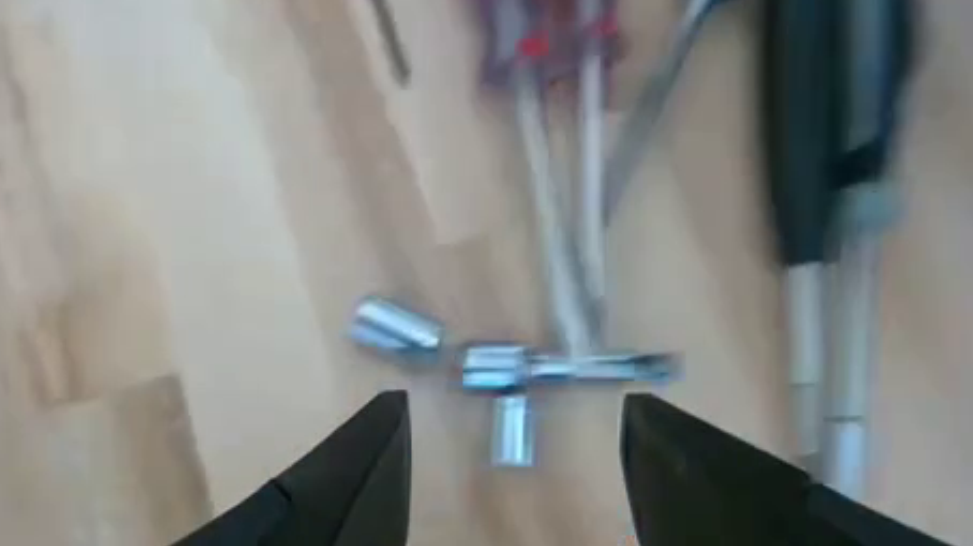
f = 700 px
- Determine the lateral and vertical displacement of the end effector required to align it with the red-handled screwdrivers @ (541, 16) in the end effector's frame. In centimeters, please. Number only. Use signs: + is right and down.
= (2.0, -6.7)
